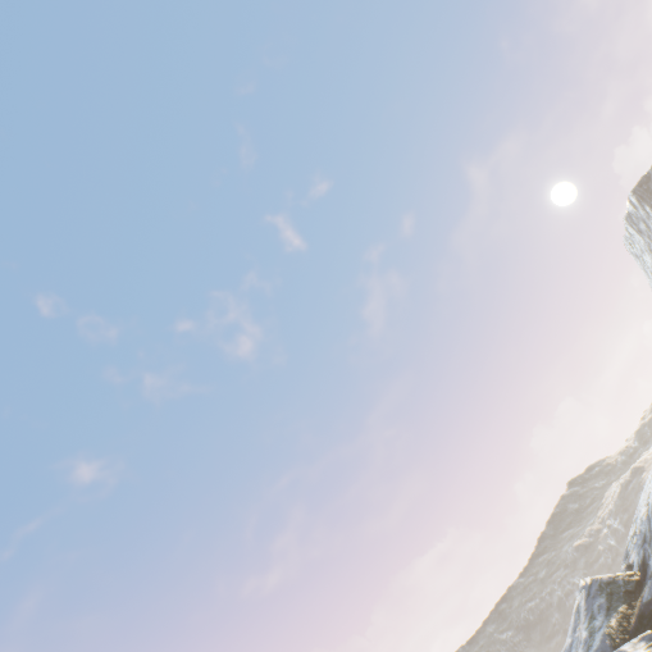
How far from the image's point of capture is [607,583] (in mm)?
25209

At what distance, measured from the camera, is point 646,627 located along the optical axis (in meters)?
22.0

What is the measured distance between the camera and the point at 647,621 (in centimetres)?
2202

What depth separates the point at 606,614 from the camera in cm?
2359

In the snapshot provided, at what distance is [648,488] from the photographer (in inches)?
1103

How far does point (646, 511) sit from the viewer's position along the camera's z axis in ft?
87.5

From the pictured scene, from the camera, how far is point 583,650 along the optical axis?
2265 cm

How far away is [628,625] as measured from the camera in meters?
22.8

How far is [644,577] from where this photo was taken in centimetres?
2511
